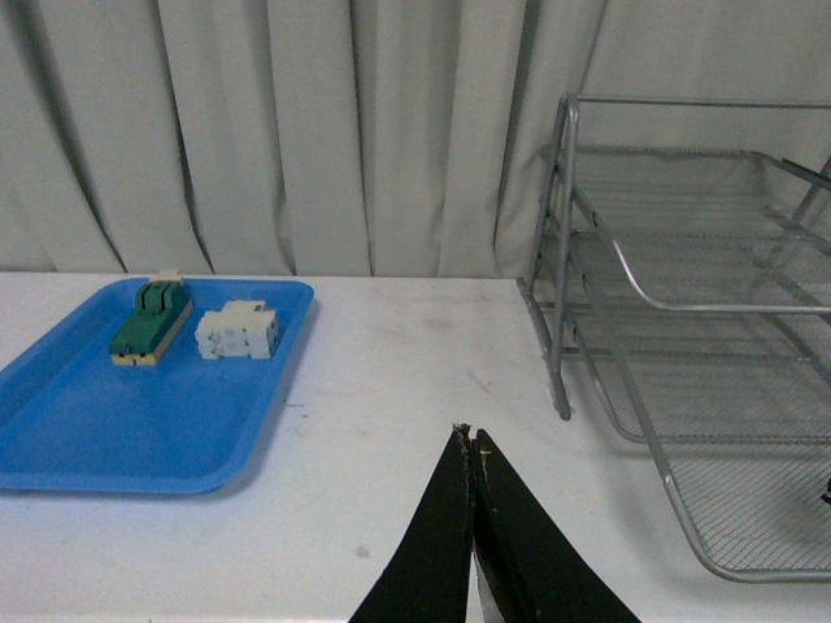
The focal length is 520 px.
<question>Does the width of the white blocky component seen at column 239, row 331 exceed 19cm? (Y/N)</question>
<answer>N.</answer>
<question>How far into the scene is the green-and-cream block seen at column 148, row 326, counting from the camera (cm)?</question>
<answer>56.3cm.</answer>
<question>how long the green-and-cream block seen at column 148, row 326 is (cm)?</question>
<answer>12.0cm.</answer>
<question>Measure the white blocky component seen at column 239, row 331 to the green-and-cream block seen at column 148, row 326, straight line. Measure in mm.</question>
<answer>106mm.</answer>
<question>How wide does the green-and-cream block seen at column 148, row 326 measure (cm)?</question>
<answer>5.6cm.</answer>
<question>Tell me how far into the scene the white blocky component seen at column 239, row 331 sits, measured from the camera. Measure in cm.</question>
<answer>55.0cm.</answer>
